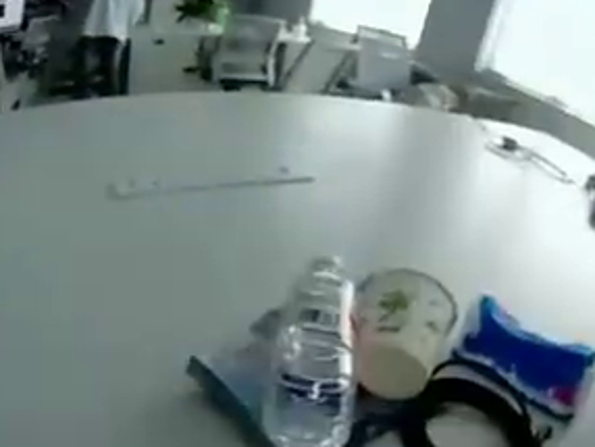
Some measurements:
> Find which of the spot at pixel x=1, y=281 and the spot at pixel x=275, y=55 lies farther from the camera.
The spot at pixel x=275, y=55
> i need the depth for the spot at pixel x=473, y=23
Approximately 265 cm
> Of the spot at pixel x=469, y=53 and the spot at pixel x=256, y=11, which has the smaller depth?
The spot at pixel x=469, y=53
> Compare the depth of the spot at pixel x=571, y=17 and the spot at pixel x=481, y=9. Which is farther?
The spot at pixel x=481, y=9
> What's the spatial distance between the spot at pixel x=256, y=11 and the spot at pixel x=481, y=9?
Approximately 348 cm
